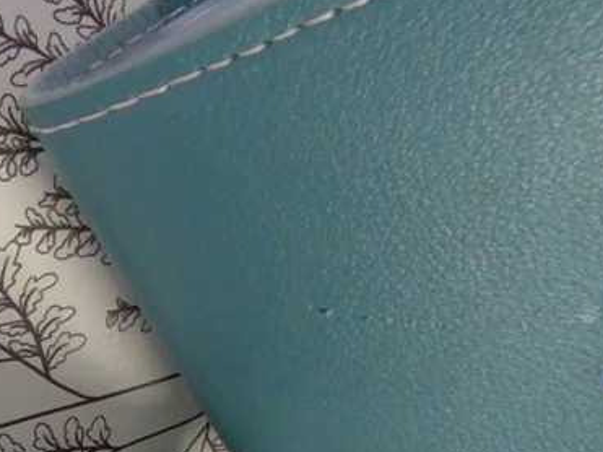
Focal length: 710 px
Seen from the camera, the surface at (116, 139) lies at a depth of 2.6 inches.
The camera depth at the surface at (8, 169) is 2.9 inches.
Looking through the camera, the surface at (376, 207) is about 2.5 inches away.
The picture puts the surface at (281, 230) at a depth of 2.6 inches.
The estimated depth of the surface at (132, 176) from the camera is 2.7 inches.
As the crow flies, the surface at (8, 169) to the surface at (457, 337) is 2.0 inches.
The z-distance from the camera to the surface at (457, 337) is 2.7 inches.
